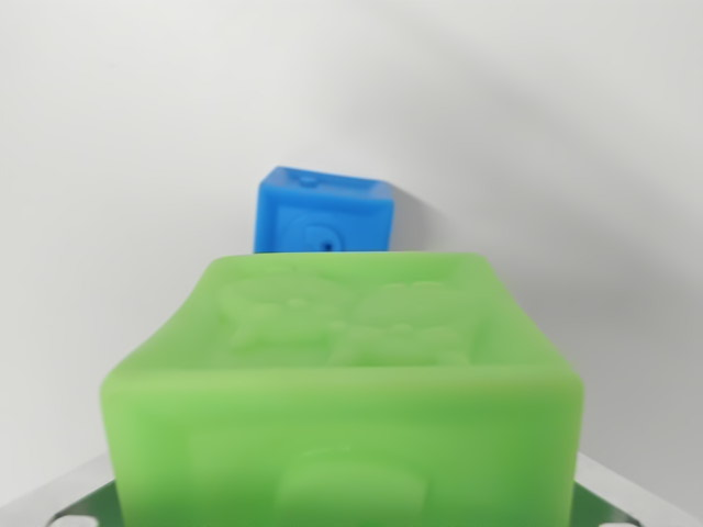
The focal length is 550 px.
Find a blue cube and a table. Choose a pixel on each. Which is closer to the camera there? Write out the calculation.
Blue cube: at (322, 211), depth ≈ 22.0 cm
Table: at (121, 143), depth ≈ 26.2 cm
Depths: 22.0 < 26.2
Answer: blue cube
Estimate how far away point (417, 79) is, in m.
0.253
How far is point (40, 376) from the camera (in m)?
0.296
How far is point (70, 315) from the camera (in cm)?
28.6
